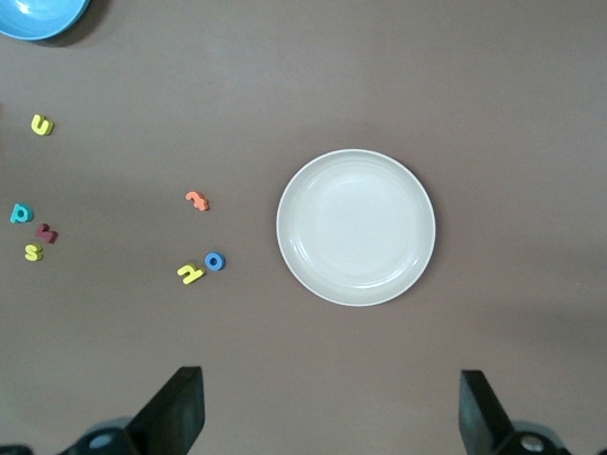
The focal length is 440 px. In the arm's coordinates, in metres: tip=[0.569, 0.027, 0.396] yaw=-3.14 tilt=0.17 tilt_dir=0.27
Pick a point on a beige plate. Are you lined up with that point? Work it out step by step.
Beige plate: pixel (356, 227)
Going straight down, the gripper lands at: (404, 218)
Offset right in the picture: about -0.062 m
Offset up in the picture: about -0.013 m
Picture right, in the arm's axes = (cos(yaw), sin(yaw)) = (cos(-3.14), sin(-3.14)) = (-1.000, -0.002)
Picture up, in the arm's axes = (-sin(yaw), cos(yaw)) = (0.002, -1.000)
Move = offset right * picture right + offset up * picture up = -0.062 * (-1.000, -0.002) + (-0.013) * (0.002, -1.000) = (0.062, 0.013) m
New position = tip + move = (0.569, 0.027) + (0.062, 0.013) = (0.631, 0.040) m
Length of the move = sqrt(0.062^2 + 0.013^2) = 0.063 m
Lined up (within 0.02 m)? 0.063 >= 0.02, so no
